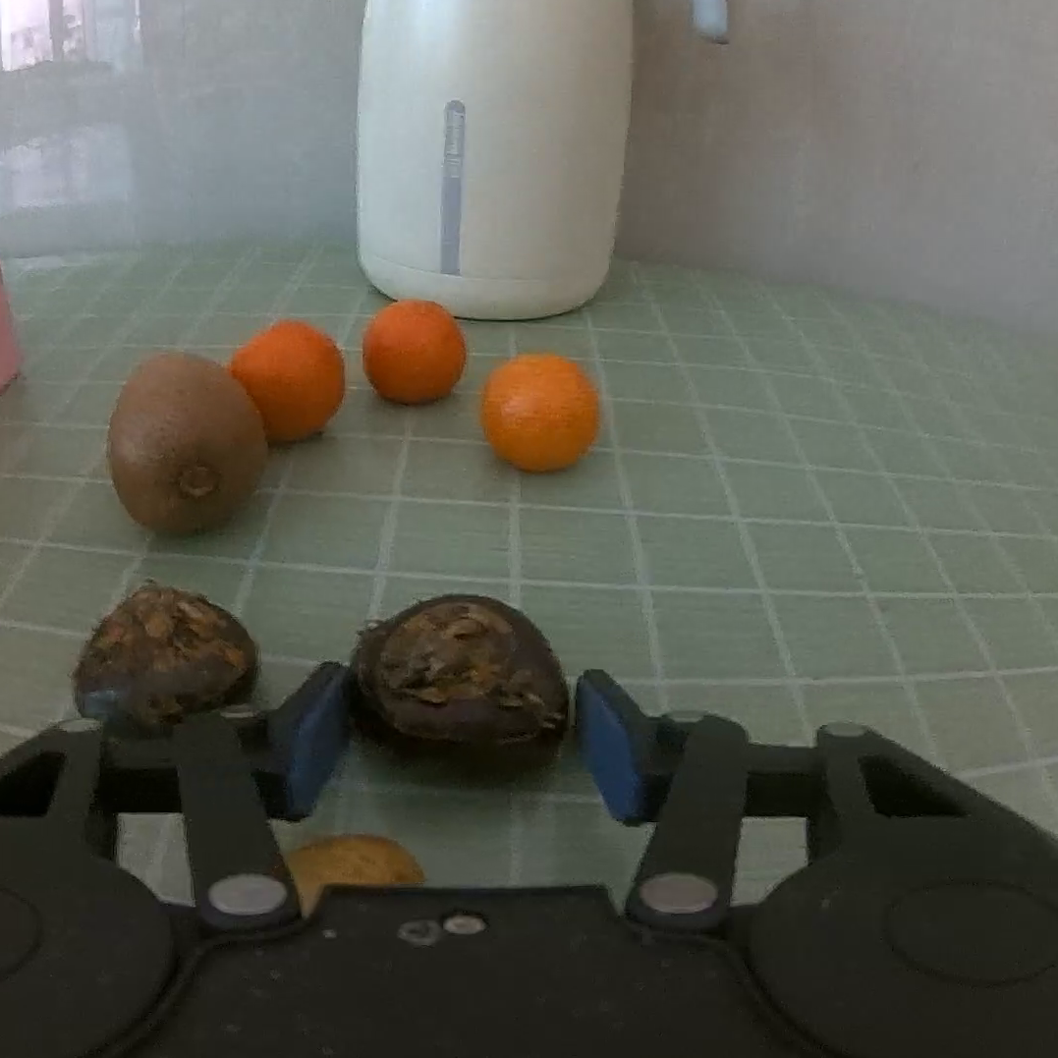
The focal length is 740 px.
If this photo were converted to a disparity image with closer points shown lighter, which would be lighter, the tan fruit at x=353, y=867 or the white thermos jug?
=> the tan fruit
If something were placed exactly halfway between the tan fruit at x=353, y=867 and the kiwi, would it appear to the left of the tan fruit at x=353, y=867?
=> yes
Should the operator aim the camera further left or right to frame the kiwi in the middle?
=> left
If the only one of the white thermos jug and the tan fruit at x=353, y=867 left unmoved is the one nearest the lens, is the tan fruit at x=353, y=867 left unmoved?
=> yes
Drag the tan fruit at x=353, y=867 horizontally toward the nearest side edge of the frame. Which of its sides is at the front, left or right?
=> left
